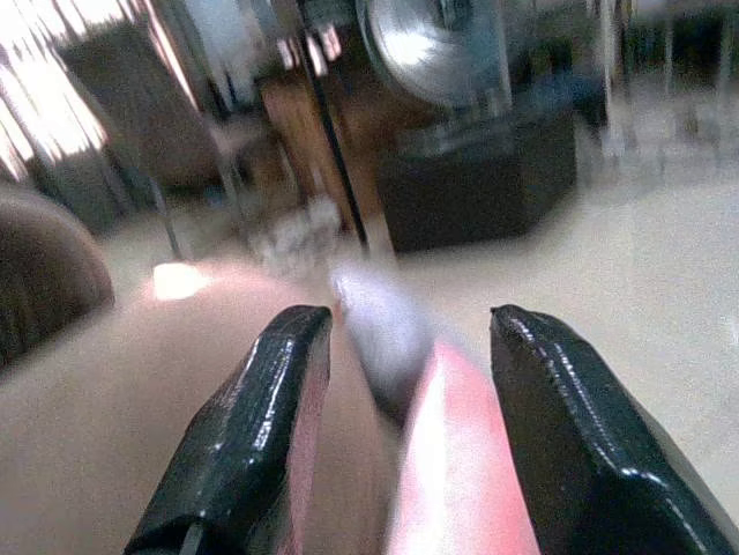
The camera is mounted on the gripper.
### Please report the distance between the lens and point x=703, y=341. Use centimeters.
83.3 cm

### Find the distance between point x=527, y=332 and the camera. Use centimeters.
8.3 cm

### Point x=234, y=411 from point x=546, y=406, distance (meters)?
0.046 m

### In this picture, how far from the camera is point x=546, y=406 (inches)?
2.8 in

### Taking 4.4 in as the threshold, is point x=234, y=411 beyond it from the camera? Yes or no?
no

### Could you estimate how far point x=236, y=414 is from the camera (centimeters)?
6.4 cm

